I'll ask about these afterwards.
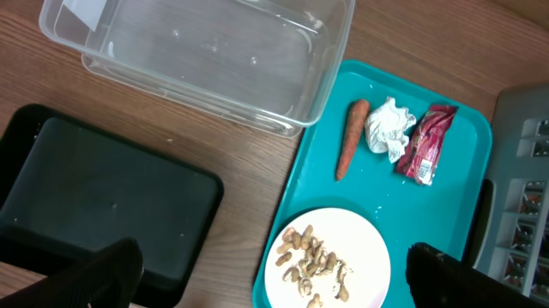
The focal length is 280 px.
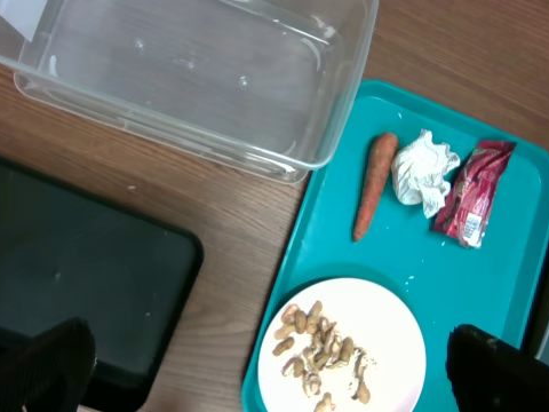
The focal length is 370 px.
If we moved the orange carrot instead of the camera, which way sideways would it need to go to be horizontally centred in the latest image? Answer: Left.
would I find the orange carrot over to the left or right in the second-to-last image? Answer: Right.
